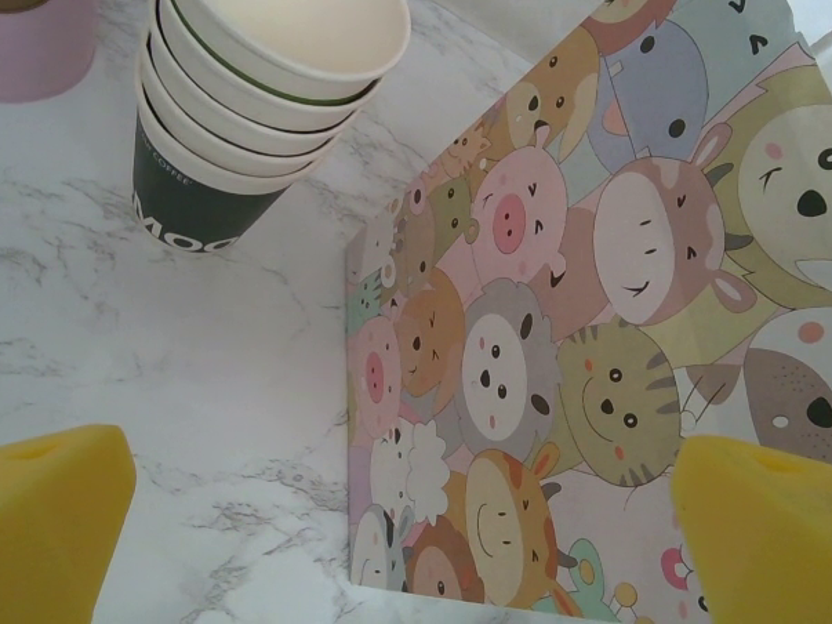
Taken left-right from the claw, the cartoon-printed bag at (603, 285) is located 6.7 cm to the right.
In this camera frame, the fingers aim at the cup at (28, 13) once they move up.
In this image, the cup at (28, 13) sits on the gripper's left.
For the fingertips to be even with the cartoon-printed bag at (603, 285), the arm must advance 9.3 cm.
The remaining forward travel before the fingers are even with the cup at (28, 13) is 20.7 cm.
